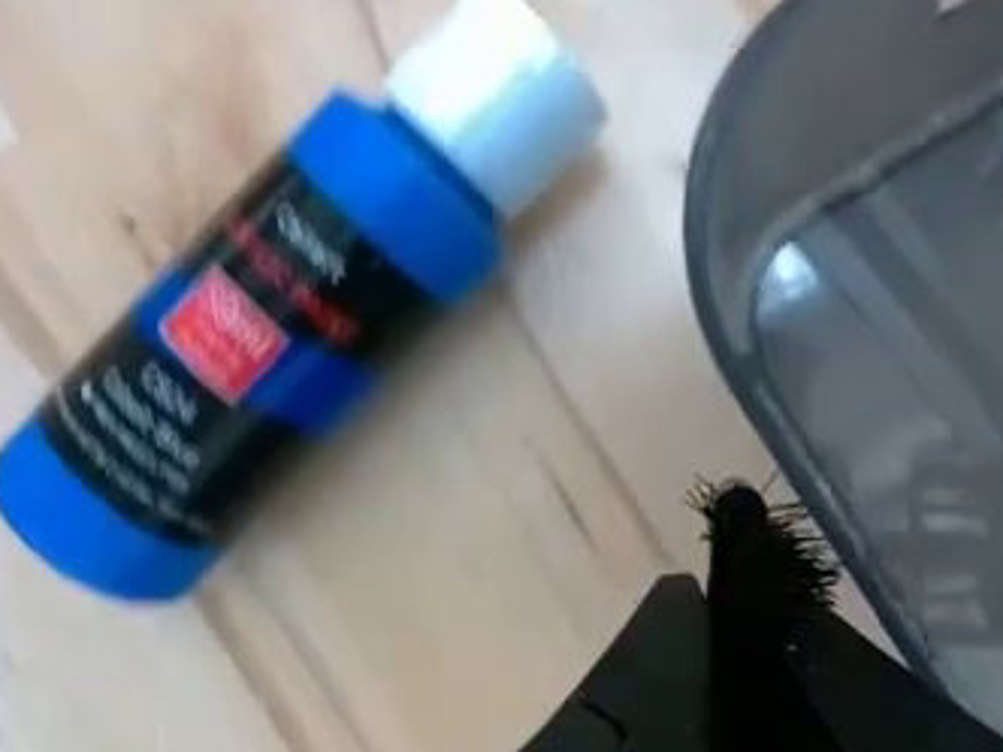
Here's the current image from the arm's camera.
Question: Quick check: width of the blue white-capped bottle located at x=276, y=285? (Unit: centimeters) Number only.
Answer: 2.9

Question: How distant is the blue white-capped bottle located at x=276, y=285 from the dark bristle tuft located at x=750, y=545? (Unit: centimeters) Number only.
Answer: 7.3

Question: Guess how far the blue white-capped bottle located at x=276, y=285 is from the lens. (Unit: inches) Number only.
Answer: 5.1

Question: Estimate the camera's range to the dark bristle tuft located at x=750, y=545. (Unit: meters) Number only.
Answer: 0.103

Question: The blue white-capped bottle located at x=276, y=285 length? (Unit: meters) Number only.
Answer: 0.099

